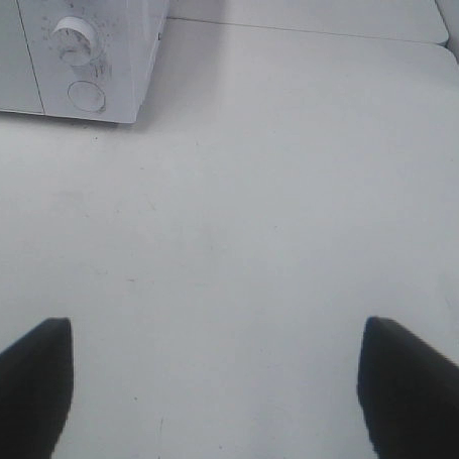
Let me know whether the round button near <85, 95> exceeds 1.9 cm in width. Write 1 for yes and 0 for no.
1

